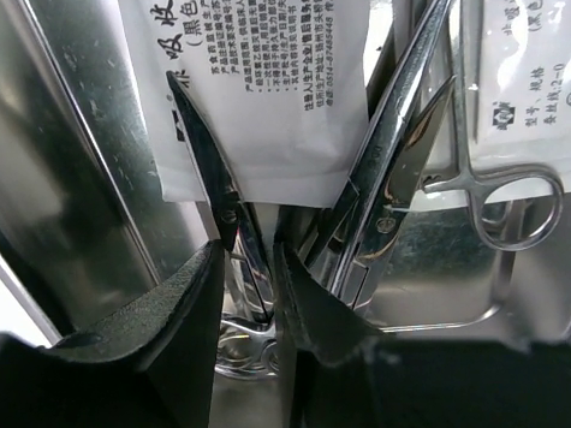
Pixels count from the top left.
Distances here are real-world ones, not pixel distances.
Straight-line distance, the point at (499,257) to the point at (511,57): 3 in.
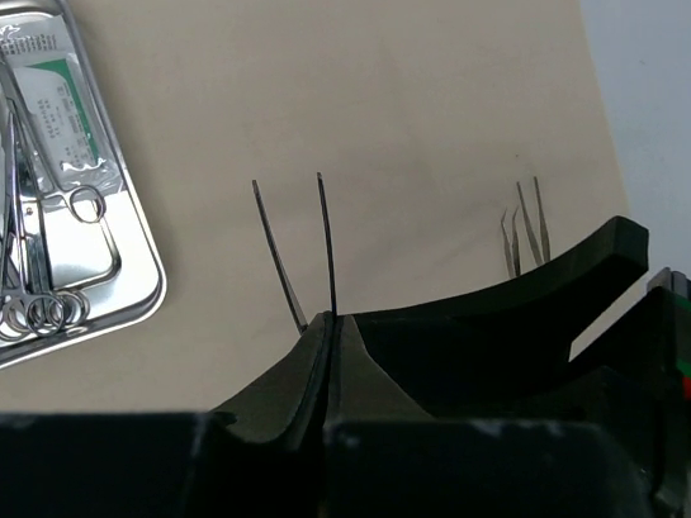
Straight-line distance, the point at (12,20) to the point at (95,169): 4 in.
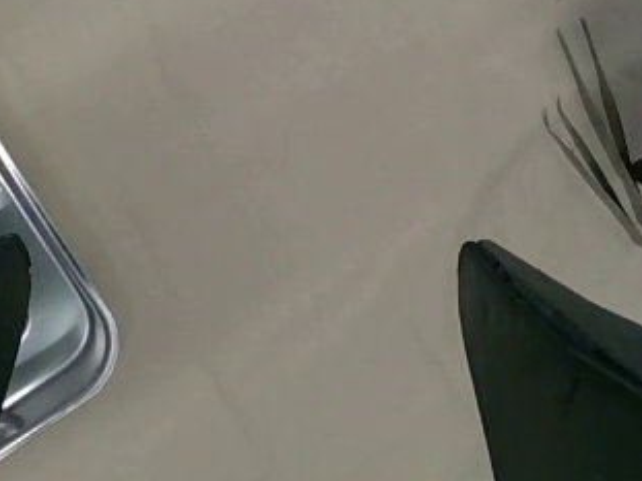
Straight-line distance, the point at (168,139) to the point at (407,44): 6 in.
